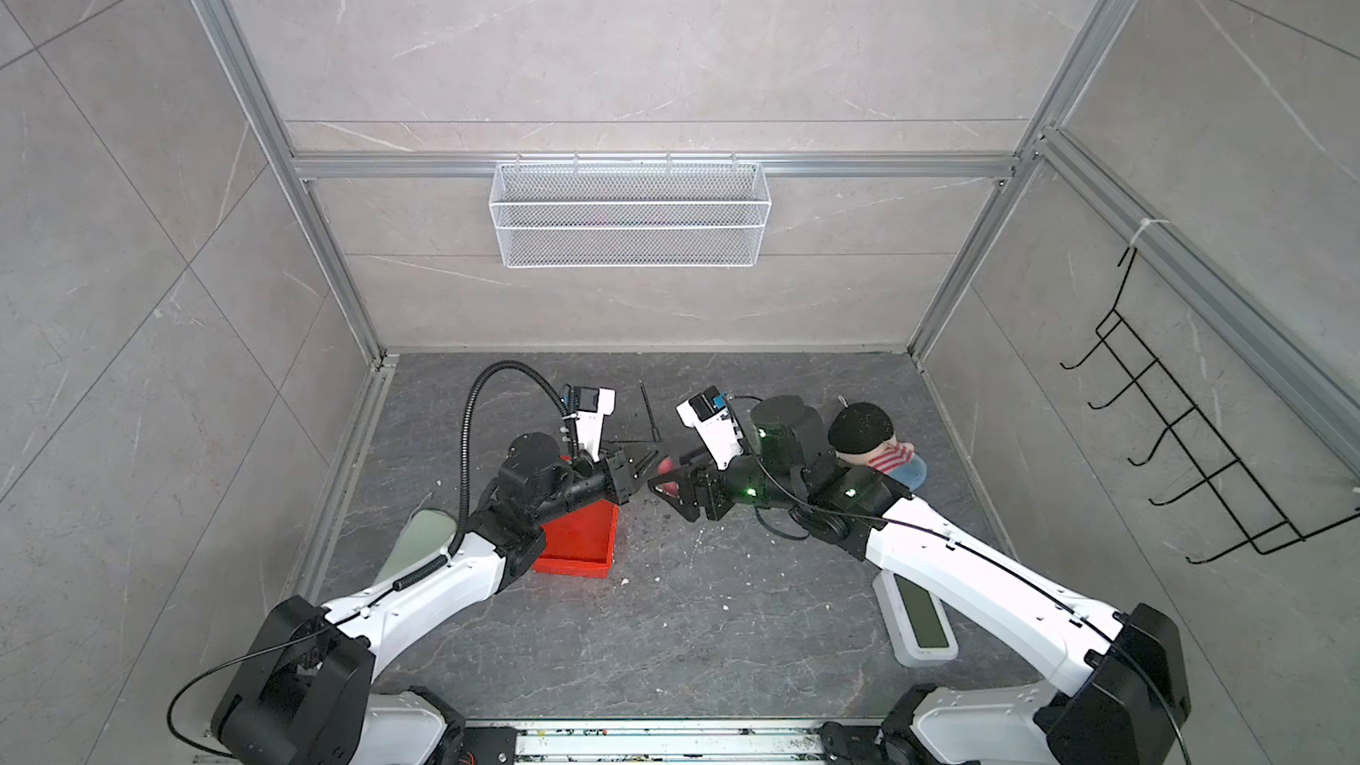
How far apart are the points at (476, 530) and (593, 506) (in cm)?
14.5
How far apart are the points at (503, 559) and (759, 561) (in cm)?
49.8
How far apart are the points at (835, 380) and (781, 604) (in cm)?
51.2
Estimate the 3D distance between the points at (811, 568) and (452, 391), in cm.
75.6
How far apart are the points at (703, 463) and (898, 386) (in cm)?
70.8
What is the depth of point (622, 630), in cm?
86.4
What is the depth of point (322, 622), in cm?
45.6
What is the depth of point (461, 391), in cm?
116.8
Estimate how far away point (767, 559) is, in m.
0.94
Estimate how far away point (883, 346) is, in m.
1.28
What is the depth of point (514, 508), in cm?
63.7
